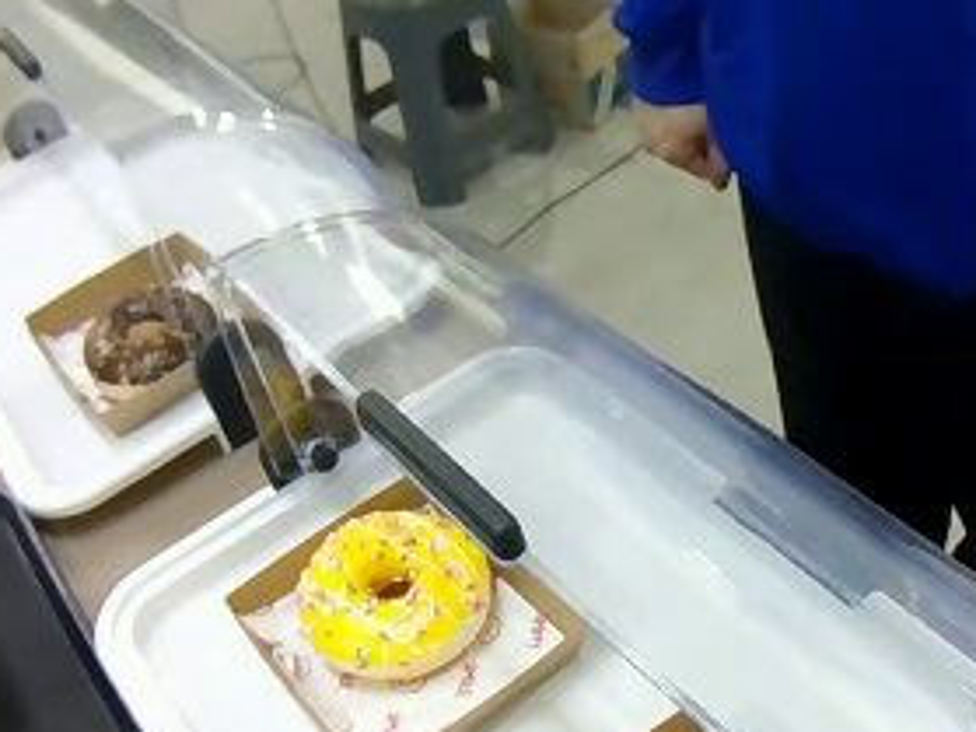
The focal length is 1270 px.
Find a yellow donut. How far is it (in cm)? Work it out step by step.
Position in the image: (397, 590)
Opposite edges: (299, 597), (491, 597)
Span in the image = 491 − 299 = 192 px
Actual span ≈ 9.6 cm
Depth = focal length × actual span ÷ span in the image = 1270 × 9.6 ÷ 192 = 63.5 cm
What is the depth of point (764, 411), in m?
1.988
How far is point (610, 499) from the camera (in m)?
0.505
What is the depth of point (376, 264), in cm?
61.6
